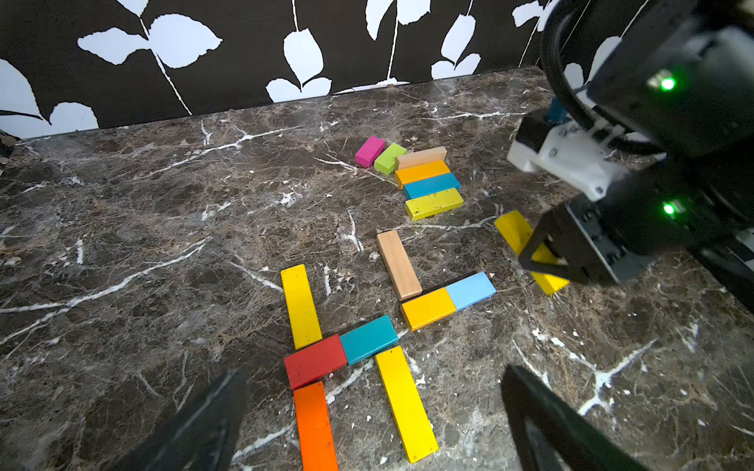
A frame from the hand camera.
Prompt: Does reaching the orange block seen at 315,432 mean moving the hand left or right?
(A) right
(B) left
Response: B

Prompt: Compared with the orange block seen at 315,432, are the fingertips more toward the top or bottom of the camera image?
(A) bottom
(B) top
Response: B

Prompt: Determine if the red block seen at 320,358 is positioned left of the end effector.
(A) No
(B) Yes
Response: B

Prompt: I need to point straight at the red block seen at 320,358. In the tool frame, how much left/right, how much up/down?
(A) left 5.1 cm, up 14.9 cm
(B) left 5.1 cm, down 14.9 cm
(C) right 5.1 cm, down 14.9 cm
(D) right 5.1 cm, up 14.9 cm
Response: B

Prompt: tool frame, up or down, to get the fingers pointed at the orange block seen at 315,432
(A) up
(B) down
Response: B

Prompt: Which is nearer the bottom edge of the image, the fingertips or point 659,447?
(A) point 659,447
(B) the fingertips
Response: A

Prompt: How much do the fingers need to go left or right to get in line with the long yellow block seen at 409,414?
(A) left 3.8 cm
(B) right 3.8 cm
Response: B

